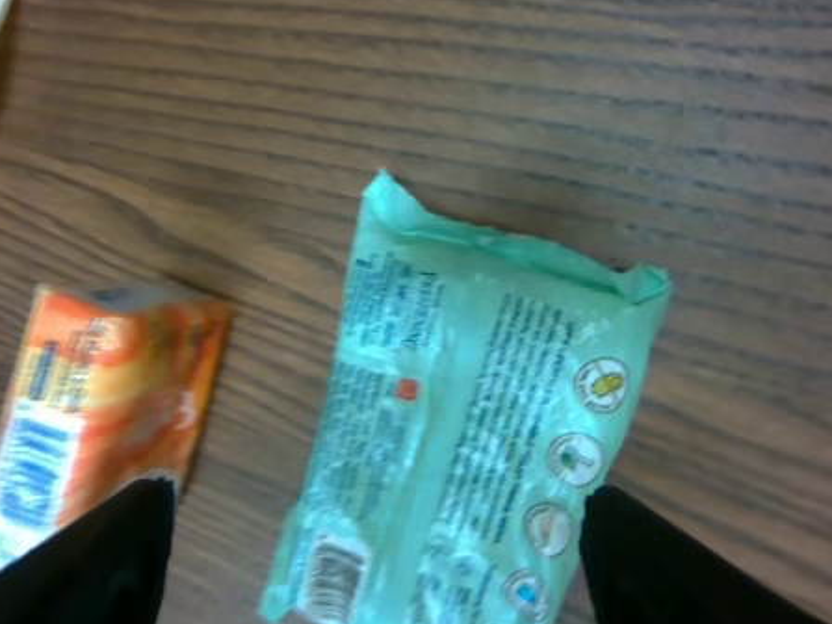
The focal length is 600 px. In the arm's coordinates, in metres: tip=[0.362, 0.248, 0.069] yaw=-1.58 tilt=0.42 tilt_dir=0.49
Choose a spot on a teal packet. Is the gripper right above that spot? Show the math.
Teal packet: at (494, 340)
Going straight down, the gripper lands at: (427, 420)
Error right in the picture ≈ 0.016 m
Error up in the picture ≈ 0.021 m
Picture right, in the arm's axes = (cos(yaw), sin(yaw)) = (cos(-1.58), sin(-1.58)) = (-0.009, -1.000)
Picture up, in the arm's axes = (-sin(yaw), cos(yaw)) = (1.000, -0.009)
Move = error right × picture right + error up × picture up = 0.016 × (-0.009, -1.000) + 0.021 × (1.000, -0.009) = (0.021, -0.016) m
New position = tip + move = (0.362, 0.248) + (0.021, -0.016) = (0.383, 0.232) m
Distance to move = √(0.021² + (-0.016)²) = 0.026 m
Lined up (within 0.02 m)? 0.026 ≥ 0.02, so no
